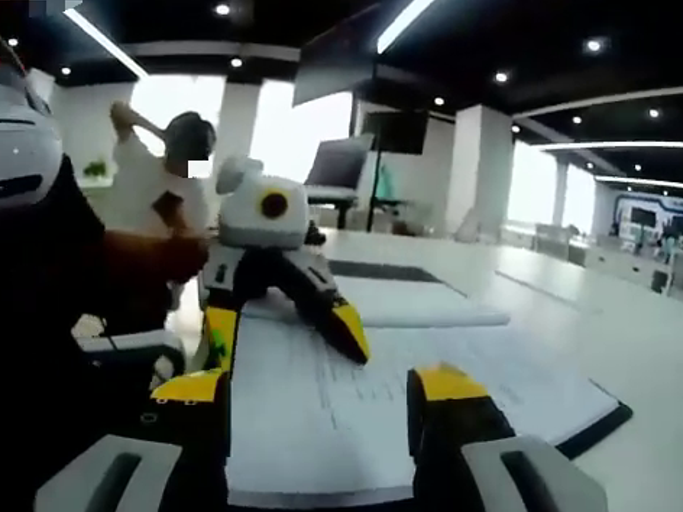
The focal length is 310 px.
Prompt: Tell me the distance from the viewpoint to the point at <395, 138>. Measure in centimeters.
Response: 219.3 cm.

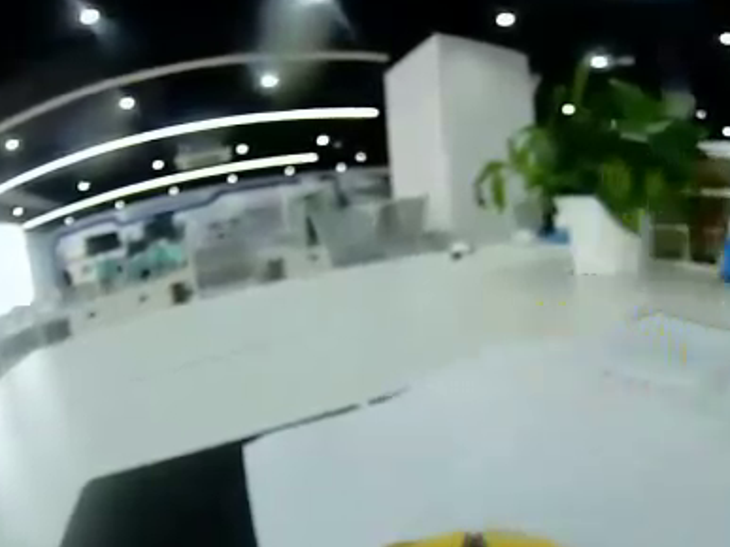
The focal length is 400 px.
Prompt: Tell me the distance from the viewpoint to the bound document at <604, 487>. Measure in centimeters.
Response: 11.5 cm.

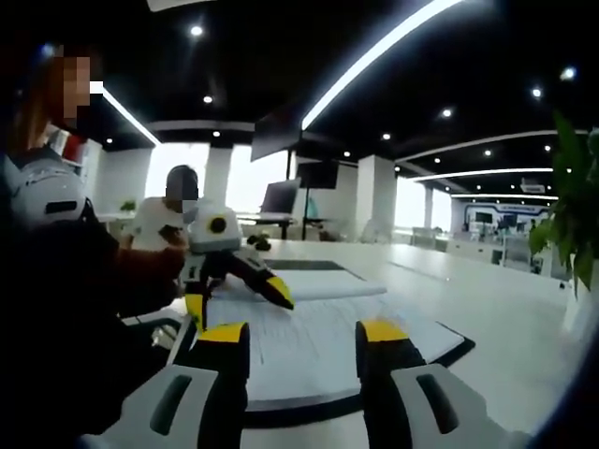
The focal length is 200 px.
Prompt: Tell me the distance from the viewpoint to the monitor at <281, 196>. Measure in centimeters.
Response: 122.9 cm.

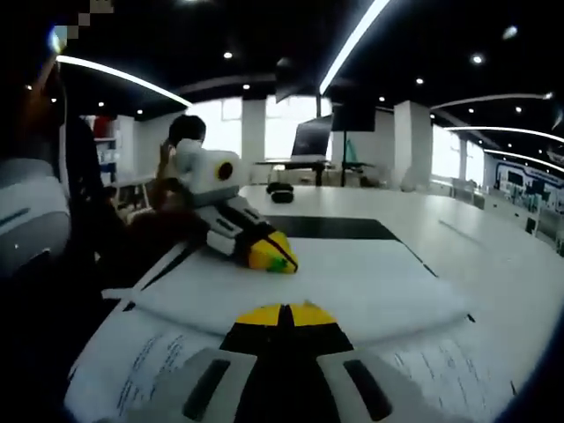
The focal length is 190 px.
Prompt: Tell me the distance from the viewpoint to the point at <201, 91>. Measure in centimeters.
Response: 352.0 cm.

